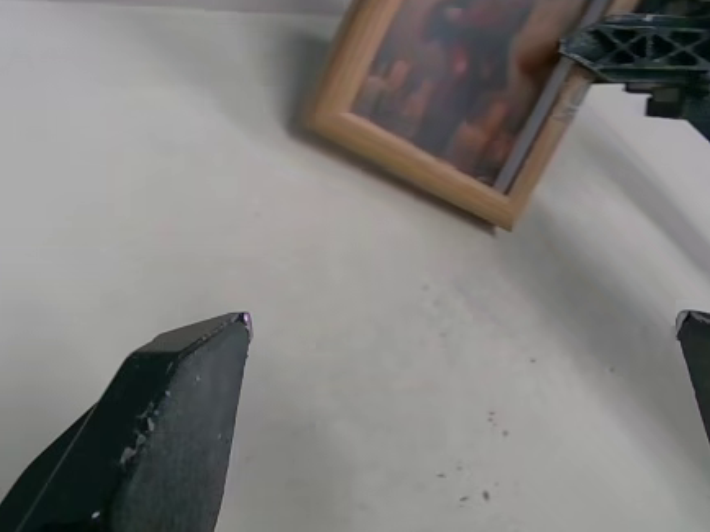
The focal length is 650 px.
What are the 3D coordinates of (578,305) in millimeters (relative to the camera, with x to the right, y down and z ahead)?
(115, 20, 324)

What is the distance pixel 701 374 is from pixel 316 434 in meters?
0.129

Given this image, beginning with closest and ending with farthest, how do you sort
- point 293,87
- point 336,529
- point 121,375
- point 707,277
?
point 121,375 < point 336,529 < point 293,87 < point 707,277

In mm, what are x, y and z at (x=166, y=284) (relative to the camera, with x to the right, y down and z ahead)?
(-60, 6, 212)

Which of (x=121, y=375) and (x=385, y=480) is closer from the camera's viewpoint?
(x=121, y=375)

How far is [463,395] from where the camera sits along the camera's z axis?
0.789ft

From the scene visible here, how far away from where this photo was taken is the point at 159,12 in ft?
1.045

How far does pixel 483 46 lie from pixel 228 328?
25.0 centimetres

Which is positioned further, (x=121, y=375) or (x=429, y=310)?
(x=429, y=310)

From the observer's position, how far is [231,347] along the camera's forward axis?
9.9 centimetres

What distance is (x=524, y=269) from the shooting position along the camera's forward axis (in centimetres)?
32.3

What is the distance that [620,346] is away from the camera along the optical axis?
317 millimetres

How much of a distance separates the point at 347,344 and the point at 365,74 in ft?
0.416

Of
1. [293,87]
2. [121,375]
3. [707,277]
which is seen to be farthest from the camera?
[707,277]

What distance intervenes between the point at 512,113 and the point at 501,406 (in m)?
0.150

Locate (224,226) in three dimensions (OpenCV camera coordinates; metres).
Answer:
(-0.047, -0.014, 0.242)

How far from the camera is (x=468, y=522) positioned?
0.665 feet

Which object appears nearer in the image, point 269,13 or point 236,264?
point 236,264

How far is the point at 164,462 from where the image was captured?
0.072 meters

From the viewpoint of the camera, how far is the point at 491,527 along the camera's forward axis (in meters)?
0.205

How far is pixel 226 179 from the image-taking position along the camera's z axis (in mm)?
261

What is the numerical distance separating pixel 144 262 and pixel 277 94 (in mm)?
137

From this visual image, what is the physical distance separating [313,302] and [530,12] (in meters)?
0.180
